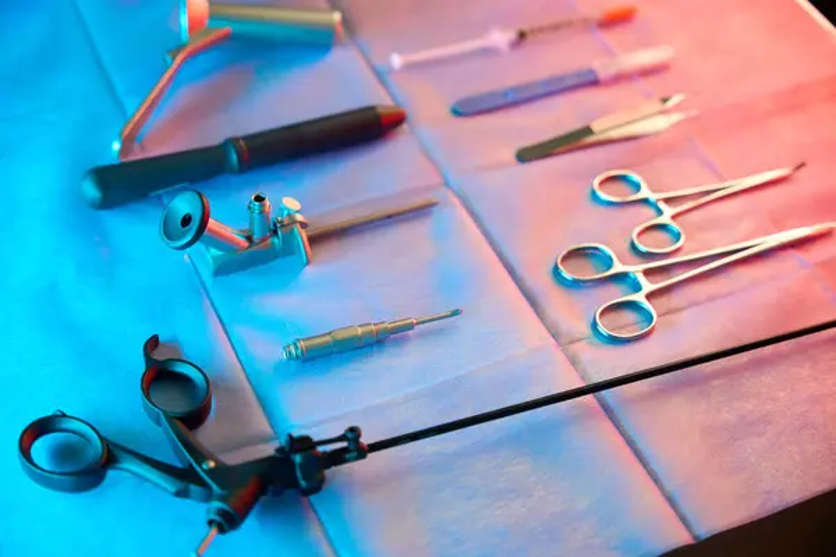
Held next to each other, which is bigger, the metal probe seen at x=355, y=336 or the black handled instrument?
The black handled instrument is the larger one.
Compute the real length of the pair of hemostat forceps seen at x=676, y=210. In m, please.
It's 0.116 m long.
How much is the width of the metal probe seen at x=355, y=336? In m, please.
I'd estimate 0.012 m.
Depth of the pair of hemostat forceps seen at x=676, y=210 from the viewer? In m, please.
Roughly 0.816 m.
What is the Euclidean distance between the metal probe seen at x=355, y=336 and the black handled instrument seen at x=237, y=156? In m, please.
Just about 0.130 m.
